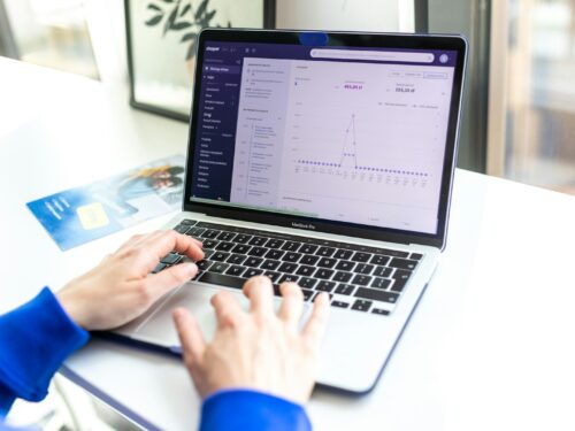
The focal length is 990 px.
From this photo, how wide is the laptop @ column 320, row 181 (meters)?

~0.284 metres

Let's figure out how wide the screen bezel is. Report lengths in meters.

~0.281 metres

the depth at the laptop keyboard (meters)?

~1.006 metres

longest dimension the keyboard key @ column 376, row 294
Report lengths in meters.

~0.040 metres

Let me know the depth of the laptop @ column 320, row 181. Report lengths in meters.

~1.066 metres

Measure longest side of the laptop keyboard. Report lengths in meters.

~0.248 metres

